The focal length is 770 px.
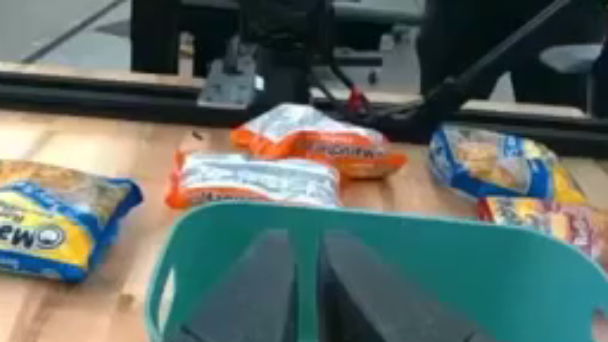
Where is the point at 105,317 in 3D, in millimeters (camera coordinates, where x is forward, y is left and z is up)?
(431, 112, -82)

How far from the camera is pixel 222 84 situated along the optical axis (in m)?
0.823

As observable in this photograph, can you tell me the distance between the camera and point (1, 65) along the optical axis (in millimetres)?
836

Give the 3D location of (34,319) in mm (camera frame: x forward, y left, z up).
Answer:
(421, 150, -82)

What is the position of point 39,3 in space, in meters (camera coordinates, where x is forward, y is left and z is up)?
(4.851, 1.735, 1.095)

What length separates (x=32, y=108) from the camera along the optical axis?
0.753 metres

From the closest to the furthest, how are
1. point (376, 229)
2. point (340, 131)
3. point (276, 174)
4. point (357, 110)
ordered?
1. point (376, 229)
2. point (276, 174)
3. point (340, 131)
4. point (357, 110)

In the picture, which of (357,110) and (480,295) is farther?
(357,110)

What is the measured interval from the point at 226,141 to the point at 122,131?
10.0 cm

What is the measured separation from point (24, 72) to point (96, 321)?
48.6cm

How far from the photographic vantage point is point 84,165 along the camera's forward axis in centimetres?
63.5

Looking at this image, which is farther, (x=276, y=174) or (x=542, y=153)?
(x=542, y=153)

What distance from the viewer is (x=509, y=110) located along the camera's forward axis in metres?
0.840

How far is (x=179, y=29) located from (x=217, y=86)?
1.218 feet

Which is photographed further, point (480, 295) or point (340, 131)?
point (340, 131)

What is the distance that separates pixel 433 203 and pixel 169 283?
1.028 feet

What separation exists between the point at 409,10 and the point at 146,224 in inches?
28.92

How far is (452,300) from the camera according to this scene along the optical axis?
417mm

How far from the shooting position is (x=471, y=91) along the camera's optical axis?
2.478ft

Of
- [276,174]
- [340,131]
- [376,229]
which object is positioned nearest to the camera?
[376,229]

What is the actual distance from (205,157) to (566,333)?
0.310 meters

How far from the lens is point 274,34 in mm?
734

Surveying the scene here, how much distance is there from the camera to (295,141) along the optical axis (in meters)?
0.647
